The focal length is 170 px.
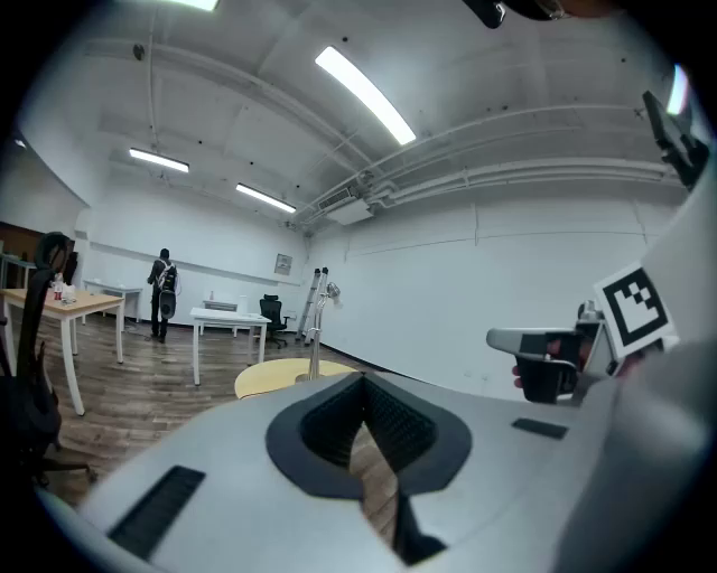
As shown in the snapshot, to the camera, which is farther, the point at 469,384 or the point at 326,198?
the point at 326,198

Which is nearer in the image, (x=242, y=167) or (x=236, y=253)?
(x=242, y=167)

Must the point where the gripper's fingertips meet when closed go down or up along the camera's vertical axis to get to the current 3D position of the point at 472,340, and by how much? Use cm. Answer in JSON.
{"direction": "down", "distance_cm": 66.7}

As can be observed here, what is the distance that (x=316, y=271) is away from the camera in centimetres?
443.0

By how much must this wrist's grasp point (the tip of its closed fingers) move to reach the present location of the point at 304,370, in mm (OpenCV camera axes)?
(-308, 382, 692)

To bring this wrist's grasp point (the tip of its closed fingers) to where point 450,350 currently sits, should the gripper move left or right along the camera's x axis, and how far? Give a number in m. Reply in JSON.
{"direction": "right", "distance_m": 1.247}

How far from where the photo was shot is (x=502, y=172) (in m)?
1.556

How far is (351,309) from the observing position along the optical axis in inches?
139.86

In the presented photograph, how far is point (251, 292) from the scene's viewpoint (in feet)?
13.231

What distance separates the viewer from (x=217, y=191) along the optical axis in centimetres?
301.6

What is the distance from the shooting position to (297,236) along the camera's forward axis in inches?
194.04

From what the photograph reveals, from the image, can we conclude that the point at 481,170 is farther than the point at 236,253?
No

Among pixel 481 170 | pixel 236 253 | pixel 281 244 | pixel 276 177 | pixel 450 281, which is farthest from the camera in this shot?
pixel 281 244

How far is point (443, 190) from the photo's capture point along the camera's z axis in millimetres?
2142

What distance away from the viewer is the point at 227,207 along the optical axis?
134.12 inches

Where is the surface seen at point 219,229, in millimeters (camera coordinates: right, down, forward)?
(-3508, -1417, 3314)

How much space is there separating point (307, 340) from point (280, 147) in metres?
4.056

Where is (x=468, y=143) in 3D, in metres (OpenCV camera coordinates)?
(1.478, -1.996, 1.683)

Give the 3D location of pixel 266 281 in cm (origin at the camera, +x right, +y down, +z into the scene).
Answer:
(-264.6, -16.7, 431.0)

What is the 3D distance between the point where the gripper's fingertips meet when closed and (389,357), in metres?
2.944

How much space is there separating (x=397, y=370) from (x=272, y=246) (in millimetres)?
4387

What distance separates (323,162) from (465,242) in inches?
112.01

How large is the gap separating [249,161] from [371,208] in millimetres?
2651

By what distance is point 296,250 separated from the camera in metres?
4.929

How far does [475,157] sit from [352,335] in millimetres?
3927

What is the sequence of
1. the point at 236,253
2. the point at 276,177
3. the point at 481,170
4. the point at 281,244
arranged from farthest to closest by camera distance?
the point at 281,244 → the point at 236,253 → the point at 276,177 → the point at 481,170

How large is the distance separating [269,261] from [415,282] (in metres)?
3.862
